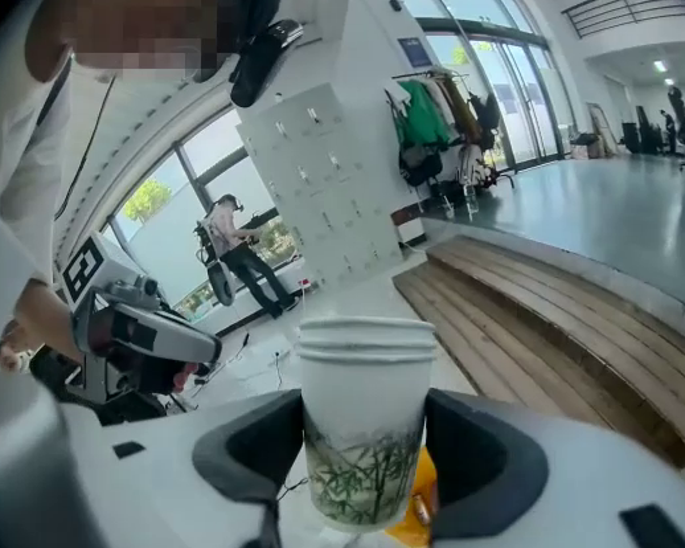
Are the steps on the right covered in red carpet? No, the steps on the right are bare wooden planks.
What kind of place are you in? I am in a bright indoor space with large windows, lockers and wooden steps.
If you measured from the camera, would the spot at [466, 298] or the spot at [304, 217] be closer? spot at [466, 298]
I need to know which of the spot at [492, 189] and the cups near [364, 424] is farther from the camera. spot at [492, 189]
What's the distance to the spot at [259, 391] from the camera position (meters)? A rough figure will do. 1.2
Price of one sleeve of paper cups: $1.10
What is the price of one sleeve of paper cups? One sleeve of paper cups costs $1.10.
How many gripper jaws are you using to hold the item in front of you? I am using two gripper jaws.
